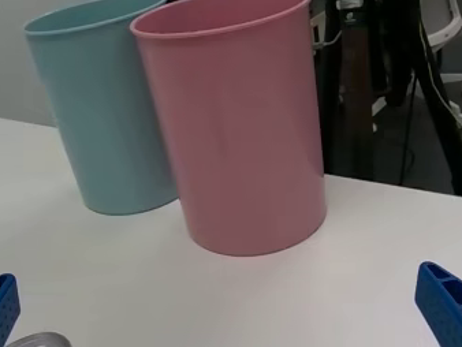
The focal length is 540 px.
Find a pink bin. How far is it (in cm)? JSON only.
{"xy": [237, 108], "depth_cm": 44.2}
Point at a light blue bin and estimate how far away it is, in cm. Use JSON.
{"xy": [96, 84], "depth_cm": 54.7}
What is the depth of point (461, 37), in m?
3.569
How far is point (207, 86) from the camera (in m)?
0.435
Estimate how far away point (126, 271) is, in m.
0.521
